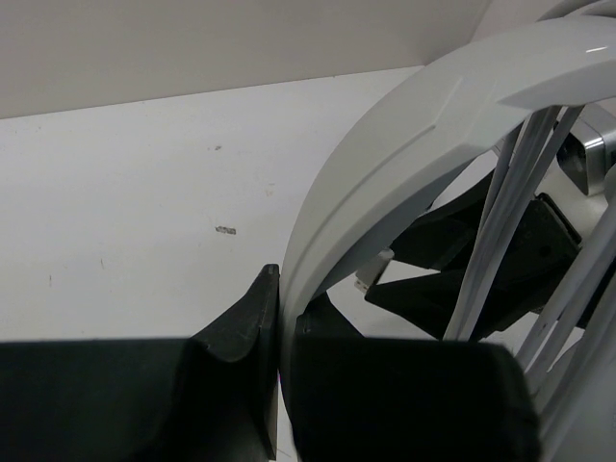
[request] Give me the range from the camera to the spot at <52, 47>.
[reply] Roughly 55.4 cm
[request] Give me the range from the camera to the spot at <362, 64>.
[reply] Roughly 80.7 cm
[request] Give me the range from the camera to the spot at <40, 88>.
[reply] Roughly 59.7 cm
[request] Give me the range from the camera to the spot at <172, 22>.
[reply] Roughly 58.8 cm
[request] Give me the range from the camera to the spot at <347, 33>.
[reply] Roughly 72.5 cm
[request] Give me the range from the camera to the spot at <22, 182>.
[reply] Roughly 56.1 cm
